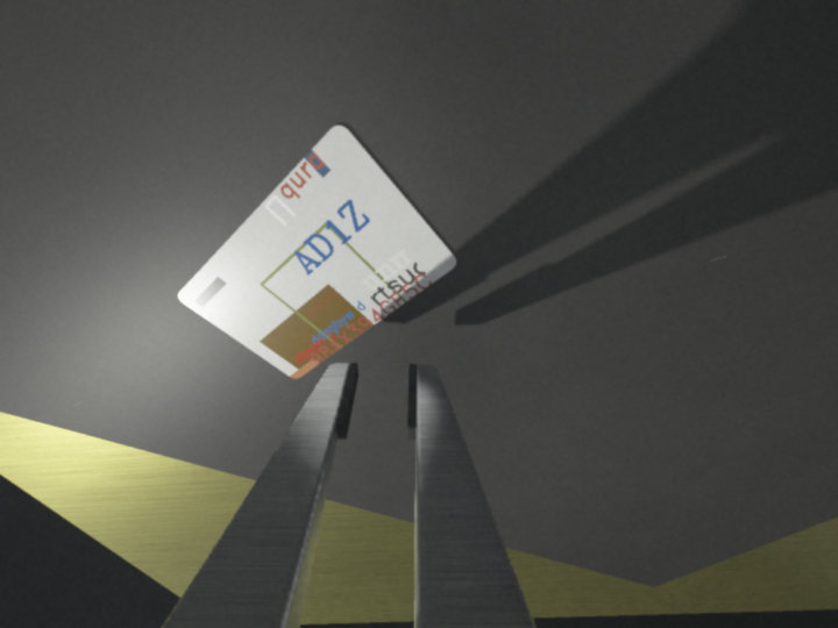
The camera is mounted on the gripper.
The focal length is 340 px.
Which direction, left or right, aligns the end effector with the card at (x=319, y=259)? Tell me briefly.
left
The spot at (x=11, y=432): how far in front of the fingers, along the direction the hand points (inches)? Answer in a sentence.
It's 0.7 inches.
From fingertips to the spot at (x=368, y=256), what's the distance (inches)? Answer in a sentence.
That's about 1.6 inches.
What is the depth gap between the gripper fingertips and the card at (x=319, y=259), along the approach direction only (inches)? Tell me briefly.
0.6 inches or so.
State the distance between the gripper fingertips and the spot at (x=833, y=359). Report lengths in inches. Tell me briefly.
Approximately 7.1 inches.
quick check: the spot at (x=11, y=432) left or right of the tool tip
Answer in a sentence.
The answer is left.
